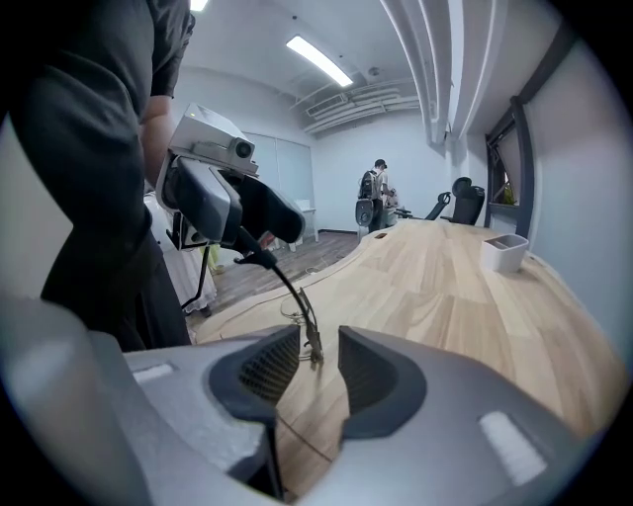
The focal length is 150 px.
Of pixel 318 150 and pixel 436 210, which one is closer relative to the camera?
pixel 436 210

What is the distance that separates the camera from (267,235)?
13.9cm

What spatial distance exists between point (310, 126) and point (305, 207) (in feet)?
7.368

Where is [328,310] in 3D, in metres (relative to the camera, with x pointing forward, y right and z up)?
(0.233, 0.018, -0.098)

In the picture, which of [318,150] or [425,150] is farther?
[318,150]

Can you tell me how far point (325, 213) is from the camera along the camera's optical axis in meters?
4.187

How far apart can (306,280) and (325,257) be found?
2275 millimetres

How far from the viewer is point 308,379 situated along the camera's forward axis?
0.423 ft

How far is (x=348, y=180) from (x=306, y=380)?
3.966 meters

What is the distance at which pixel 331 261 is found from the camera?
2.408 m

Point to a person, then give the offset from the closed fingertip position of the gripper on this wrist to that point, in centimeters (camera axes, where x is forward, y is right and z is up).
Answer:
(376, 193), offset (221.2, 99.0, 103.4)

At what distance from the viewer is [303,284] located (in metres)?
0.317

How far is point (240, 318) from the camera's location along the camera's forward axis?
8.71 inches

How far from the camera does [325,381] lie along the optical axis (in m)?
0.125

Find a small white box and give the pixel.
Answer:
[504, 252]

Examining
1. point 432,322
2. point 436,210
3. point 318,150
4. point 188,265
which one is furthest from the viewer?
point 318,150

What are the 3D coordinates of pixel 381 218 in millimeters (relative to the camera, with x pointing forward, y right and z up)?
(2661, 1200, 615)

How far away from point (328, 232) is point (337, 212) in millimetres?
668

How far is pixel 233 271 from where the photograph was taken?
220.1 centimetres
